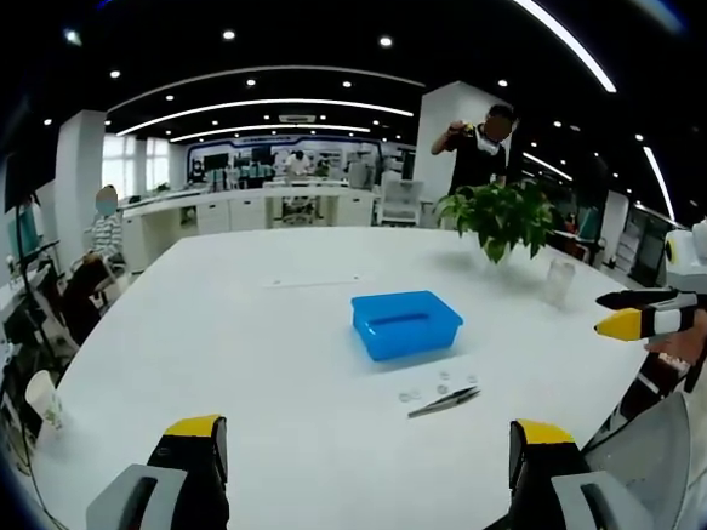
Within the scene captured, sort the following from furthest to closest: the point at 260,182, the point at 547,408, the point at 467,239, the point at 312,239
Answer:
the point at 260,182 → the point at 467,239 → the point at 312,239 → the point at 547,408

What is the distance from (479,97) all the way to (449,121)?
1.884ft

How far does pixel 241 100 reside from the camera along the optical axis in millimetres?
3730

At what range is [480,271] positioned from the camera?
782mm

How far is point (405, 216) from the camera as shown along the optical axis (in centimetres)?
295.2

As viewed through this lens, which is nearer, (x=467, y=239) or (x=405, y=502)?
(x=405, y=502)

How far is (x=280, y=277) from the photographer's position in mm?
640

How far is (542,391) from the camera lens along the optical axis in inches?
11.48

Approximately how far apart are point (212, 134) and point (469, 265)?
655.6cm

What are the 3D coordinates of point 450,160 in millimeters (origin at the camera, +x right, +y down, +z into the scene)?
(1171, -1333, 2856)

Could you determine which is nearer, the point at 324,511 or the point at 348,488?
the point at 324,511

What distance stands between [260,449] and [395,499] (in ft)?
0.509

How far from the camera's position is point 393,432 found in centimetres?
25.0

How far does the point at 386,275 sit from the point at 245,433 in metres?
0.526

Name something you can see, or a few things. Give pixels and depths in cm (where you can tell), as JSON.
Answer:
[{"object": "person", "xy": [478, 152]}, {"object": "container", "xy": [405, 323], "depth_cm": 46.8}]

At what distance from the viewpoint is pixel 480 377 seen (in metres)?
0.335

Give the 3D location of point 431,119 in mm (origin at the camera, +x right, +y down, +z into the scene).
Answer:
(1054, -2129, 3146)

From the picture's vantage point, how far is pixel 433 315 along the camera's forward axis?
1.556 feet
